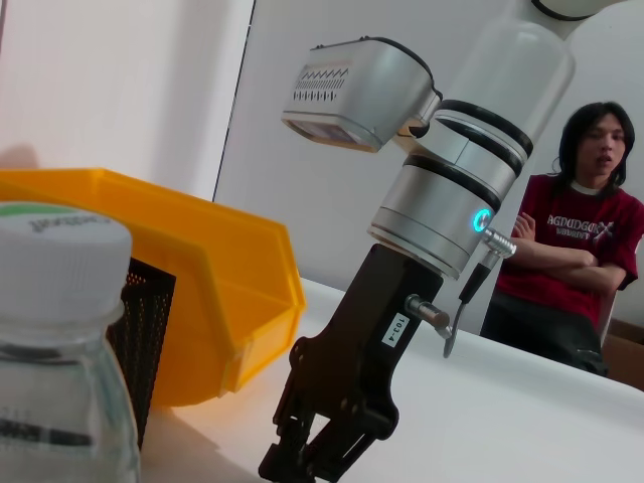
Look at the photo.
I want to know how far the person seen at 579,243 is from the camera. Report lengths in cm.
189.9
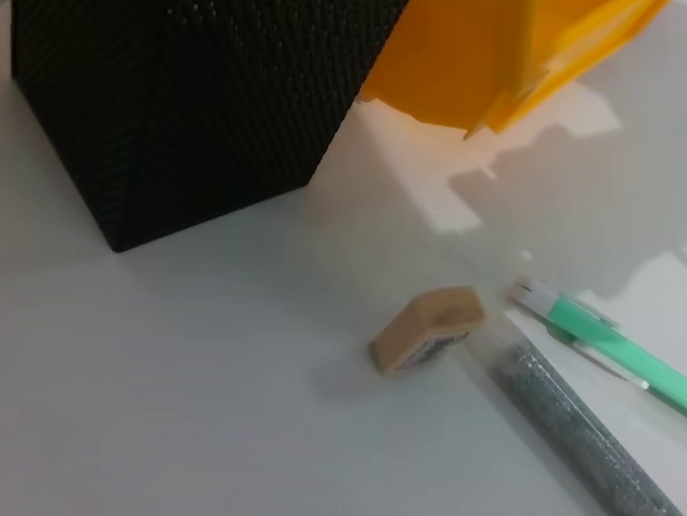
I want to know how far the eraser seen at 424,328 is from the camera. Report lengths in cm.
21.0
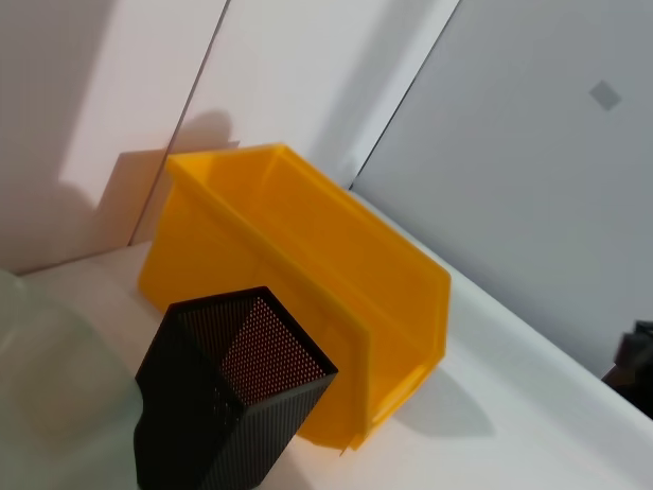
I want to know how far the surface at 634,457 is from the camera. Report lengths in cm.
65.0
